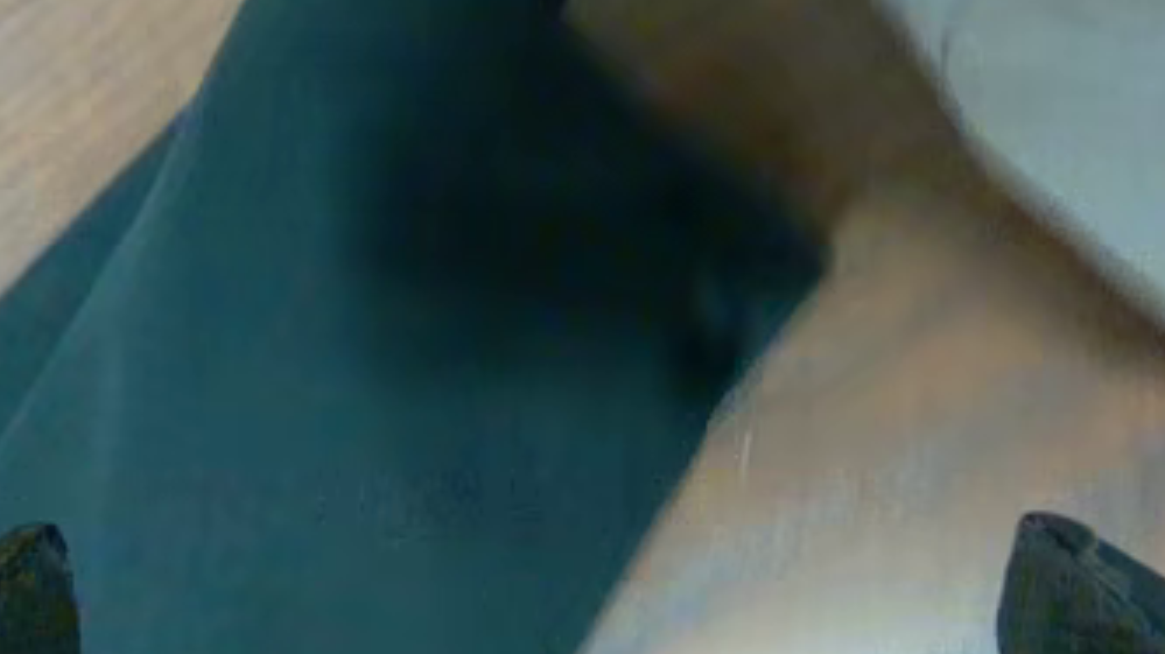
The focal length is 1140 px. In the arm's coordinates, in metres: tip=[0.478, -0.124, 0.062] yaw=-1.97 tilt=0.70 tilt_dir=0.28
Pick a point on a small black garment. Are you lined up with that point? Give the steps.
Small black garment: pixel (341, 382)
Going straight down, the gripper lands at: (765, 493)
Offset right in the picture ≈ -0.063 m
Offset up in the picture ≈ 0.013 m
Picture right, in the arm's axes = (cos(yaw), sin(yaw)) = (cos(-1.97), sin(-1.97)) = (-0.389, -0.921)
Picture up, in the arm's axes = (-sin(yaw), cos(yaw)) = (0.921, -0.389)
Move = offset right * picture right + offset up * picture up = -0.063 * (-0.389, -0.921) + 0.013 * (0.921, -0.389) = (0.036, 0.053) m
Target = tip + move = (0.478, -0.124) + (0.036, 0.053) = (0.514, -0.071) m
Length of the move = sqrt(0.036^2 + 0.053^2) = 0.064 m
Lined up (within 0.02 m)? 0.064 >= 0.02, so no
